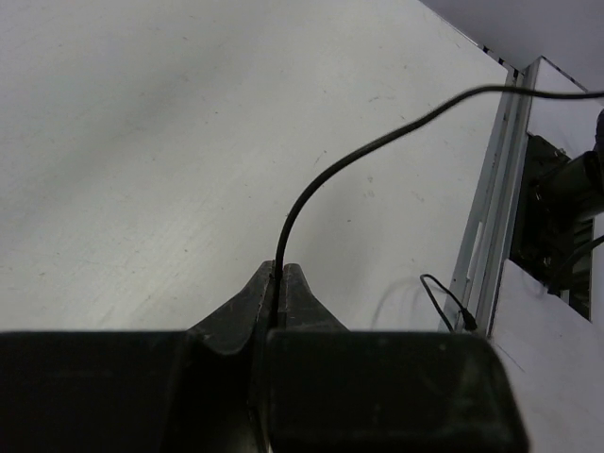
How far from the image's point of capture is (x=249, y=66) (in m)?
0.337

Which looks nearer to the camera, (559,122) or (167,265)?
(167,265)

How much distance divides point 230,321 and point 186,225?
0.180m

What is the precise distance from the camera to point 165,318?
22.6 centimetres

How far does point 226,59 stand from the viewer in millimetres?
329

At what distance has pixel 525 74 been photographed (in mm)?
568

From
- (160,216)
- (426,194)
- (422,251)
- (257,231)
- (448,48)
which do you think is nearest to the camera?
(160,216)

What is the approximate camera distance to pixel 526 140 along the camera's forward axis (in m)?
0.458

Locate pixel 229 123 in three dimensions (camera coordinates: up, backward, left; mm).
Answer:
(88, -303, 53)

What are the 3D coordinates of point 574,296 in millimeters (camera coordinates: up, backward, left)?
(-69, -380, -290)

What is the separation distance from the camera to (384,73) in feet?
1.340

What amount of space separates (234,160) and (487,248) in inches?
10.01

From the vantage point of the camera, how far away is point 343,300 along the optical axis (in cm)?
27.6

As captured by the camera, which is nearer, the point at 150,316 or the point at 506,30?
the point at 150,316

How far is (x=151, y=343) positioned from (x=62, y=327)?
0.210 meters

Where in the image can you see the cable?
[321,180]

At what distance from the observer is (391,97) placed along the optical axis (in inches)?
15.57

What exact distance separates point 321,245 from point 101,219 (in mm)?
155
